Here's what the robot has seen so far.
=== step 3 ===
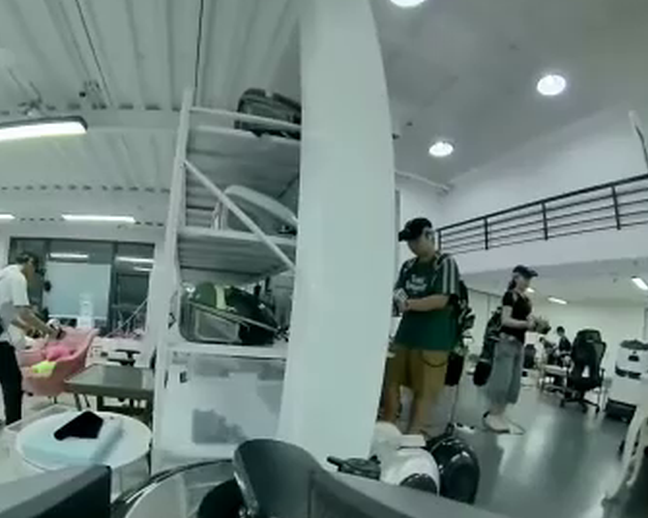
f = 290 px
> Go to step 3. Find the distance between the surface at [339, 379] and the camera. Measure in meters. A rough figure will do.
0.9 m
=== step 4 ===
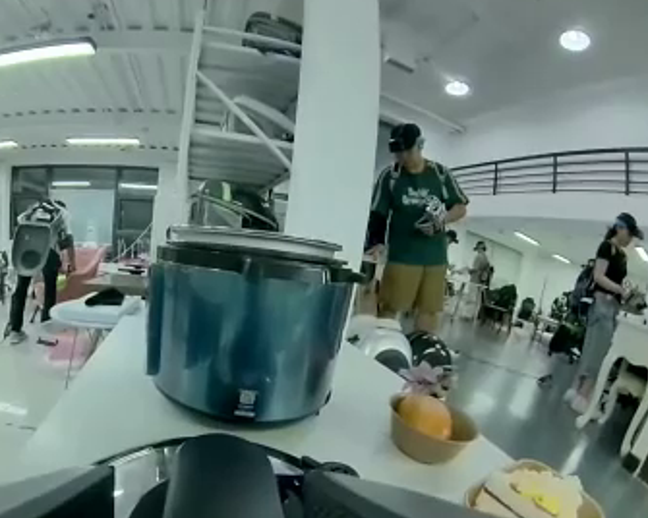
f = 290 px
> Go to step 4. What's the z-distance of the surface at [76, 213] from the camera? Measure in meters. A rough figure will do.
4.6 m
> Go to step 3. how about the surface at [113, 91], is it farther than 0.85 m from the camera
Yep
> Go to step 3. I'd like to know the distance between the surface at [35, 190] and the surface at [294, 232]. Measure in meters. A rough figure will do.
5.0 m
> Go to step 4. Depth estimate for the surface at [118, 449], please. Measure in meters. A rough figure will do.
0.2 m
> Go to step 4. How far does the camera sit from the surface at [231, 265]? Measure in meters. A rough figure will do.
0.3 m
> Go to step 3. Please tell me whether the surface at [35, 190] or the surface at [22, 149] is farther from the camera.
The surface at [35, 190]
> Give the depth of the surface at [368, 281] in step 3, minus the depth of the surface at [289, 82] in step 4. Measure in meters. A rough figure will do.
-0.6 m
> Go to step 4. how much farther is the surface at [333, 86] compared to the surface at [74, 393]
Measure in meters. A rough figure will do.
0.9 m
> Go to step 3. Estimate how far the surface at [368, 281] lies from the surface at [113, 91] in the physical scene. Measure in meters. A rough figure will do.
2.6 m
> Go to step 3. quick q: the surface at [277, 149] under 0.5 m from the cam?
Nope
